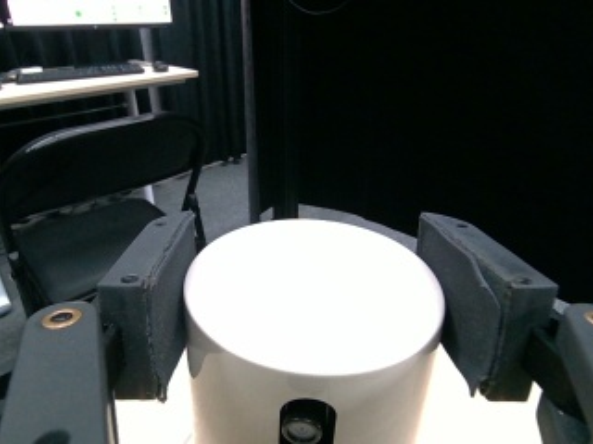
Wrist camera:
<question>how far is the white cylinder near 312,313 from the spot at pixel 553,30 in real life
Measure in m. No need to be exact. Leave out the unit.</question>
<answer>1.1</answer>
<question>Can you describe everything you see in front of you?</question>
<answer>A white, rounded object with a small dark opening near its bottom sits between my two dark, padded gripper fingers, on a brightly lit surface. Behind it on the left are a black chair and a light-coloured desk with a keyboard and a lit monitor. Dark curtains or panels fill much of the background.</answer>
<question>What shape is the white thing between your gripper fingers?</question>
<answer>It is shaped like a cylinder with a round top.</answer>
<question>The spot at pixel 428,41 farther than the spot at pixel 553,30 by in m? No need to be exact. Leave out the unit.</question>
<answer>0.2</answer>
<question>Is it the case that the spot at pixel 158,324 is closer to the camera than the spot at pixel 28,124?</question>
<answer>yes</answer>
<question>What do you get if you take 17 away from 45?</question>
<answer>Twenty-eight</answer>
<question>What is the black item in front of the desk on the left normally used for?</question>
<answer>It is a chair, normally used for sitting on.</answer>
